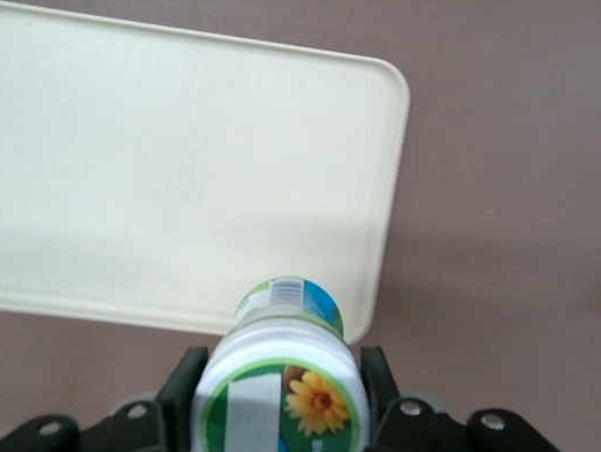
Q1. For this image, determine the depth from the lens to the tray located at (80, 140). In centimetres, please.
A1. Maybe 39.3 centimetres.

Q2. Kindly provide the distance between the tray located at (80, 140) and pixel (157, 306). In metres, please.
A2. They're about 0.167 metres apart.

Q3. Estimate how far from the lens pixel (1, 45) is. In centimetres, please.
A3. Maybe 37.5 centimetres.

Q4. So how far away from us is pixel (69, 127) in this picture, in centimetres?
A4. Somewhere near 39.1 centimetres.

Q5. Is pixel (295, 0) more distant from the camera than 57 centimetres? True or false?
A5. false

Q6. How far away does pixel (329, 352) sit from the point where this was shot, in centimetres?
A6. The camera is 13.2 centimetres from pixel (329, 352).

